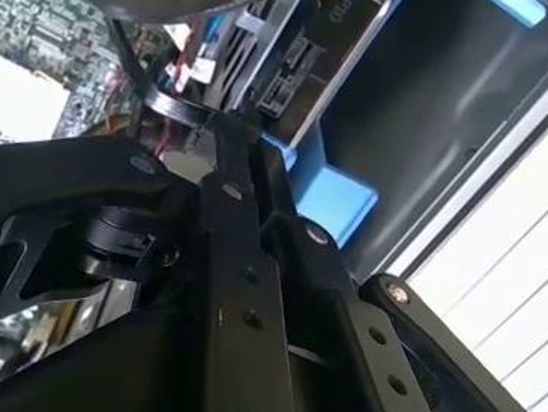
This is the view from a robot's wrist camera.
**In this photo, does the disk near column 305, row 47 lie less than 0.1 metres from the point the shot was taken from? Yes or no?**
no

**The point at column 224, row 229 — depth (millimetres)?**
I'd estimate 104 millimetres.

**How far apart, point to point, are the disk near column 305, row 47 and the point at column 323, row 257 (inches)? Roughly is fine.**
Around 3 inches.

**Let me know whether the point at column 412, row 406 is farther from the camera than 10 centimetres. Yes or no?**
no

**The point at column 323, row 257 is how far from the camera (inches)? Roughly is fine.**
The point at column 323, row 257 sits about 5 inches away.

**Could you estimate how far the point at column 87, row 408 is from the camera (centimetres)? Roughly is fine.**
7 centimetres, roughly.

